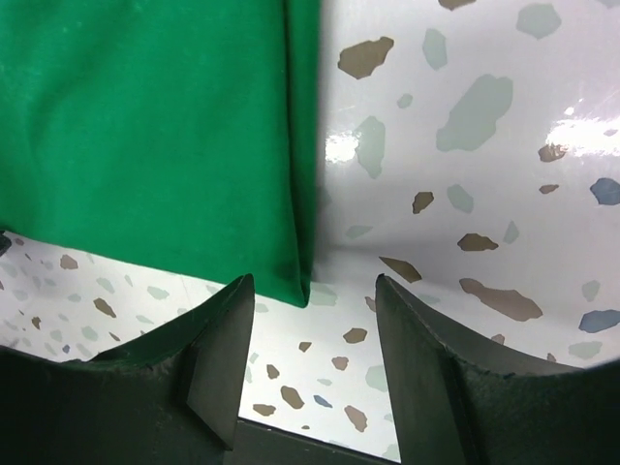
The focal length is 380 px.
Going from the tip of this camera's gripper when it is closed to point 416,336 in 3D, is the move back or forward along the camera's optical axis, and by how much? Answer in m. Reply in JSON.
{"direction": "back", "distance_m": 0.060}

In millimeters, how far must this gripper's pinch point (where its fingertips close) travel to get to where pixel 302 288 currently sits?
22

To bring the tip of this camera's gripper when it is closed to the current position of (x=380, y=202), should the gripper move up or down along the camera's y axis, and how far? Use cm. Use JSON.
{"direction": "up", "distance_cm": 3.2}

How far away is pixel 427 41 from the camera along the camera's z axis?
0.115 metres

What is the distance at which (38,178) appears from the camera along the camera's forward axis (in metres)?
0.216

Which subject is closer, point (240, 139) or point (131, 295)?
point (240, 139)

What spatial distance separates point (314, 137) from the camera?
0.465 feet

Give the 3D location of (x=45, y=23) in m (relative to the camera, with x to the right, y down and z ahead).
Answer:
(-0.111, -0.088, 0.154)

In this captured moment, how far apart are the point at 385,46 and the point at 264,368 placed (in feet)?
0.597

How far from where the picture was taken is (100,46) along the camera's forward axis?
0.153m

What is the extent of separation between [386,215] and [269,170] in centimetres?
4.8

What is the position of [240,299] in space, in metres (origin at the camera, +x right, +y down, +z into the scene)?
(-0.024, 0.019, 0.120)

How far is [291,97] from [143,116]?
0.232ft

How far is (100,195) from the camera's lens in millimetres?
199

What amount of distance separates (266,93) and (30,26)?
11.1 cm

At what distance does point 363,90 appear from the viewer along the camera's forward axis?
12.9 centimetres

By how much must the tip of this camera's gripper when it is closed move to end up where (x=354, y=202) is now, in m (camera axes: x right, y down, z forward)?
(0.016, -0.032, 0.002)

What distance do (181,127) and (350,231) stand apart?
0.266 ft

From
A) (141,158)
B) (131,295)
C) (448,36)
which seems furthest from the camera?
(131,295)

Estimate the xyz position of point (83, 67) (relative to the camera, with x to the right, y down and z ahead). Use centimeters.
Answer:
(-10.0, -7.3, 16.1)

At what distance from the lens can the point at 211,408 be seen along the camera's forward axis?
88 mm

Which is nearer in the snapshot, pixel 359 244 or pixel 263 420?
pixel 359 244

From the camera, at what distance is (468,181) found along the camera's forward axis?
0.426ft

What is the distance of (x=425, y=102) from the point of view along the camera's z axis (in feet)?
0.404

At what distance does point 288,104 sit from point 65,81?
0.363 feet

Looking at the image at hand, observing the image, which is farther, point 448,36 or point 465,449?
point 448,36

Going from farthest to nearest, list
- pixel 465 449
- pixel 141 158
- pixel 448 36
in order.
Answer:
pixel 141 158
pixel 448 36
pixel 465 449
